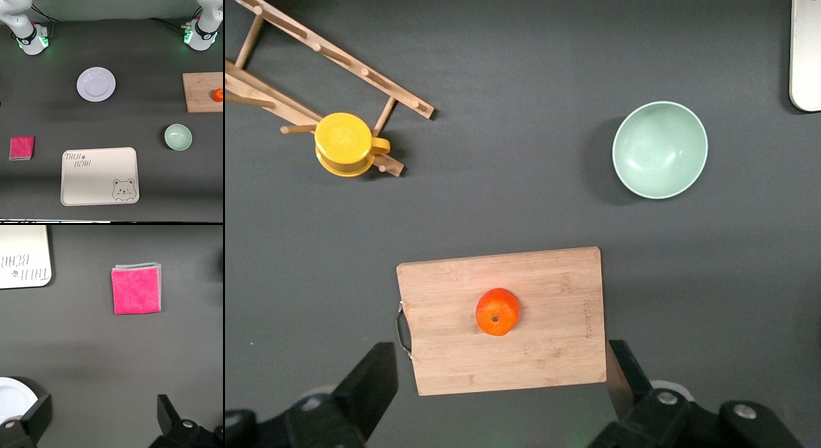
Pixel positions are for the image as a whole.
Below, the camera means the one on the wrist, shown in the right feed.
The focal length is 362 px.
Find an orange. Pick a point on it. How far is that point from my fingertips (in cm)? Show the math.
Where the fingertips would meet: at (503, 364), depth ≈ 16.4 cm
Orange: at (498, 311), depth ≈ 54.1 cm
Forward = object depth − fingertip depth = 54.1 − 16.4 = 37.7 cm
Right of the fingertips ≈ -3.1 cm
Down from the fingertips ≈ 6.2 cm
Total distance = √(forward² + right² + down²) = √(37.7² + (-3.1)² + 6.2²) = 38.3 cm
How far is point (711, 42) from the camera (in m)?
0.529
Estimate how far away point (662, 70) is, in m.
0.536
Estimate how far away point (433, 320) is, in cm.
60.1
